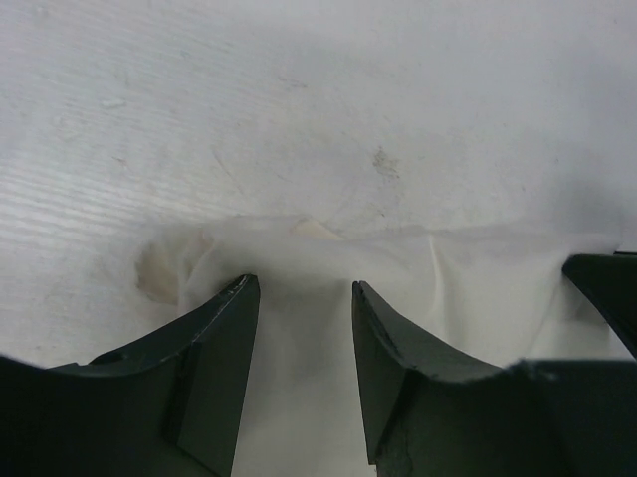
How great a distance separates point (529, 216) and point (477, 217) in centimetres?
4.6

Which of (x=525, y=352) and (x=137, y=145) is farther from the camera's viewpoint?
(x=525, y=352)

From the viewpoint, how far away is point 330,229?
203mm

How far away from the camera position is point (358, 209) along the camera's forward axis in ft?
0.69

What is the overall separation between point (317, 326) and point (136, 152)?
0.372 ft

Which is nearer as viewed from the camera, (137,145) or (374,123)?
(137,145)

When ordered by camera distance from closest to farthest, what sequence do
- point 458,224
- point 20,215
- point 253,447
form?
point 20,215
point 253,447
point 458,224

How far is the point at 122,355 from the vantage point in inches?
2.99

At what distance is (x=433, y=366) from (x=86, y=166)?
0.16m

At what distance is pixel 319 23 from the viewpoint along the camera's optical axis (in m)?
0.20

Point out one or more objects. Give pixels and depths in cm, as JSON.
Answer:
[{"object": "white cloth", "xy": [478, 288], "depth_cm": 21.5}]

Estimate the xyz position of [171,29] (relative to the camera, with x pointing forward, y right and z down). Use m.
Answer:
(0.173, -0.065, -0.096)

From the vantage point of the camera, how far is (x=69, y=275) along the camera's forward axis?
0.518 ft

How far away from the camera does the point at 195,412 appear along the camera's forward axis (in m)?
0.08

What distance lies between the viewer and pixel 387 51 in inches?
8.55

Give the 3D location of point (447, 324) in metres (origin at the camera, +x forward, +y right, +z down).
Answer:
(0.212, 0.071, 0.044)

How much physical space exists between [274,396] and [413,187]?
0.13 meters

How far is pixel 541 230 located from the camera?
10.38 inches
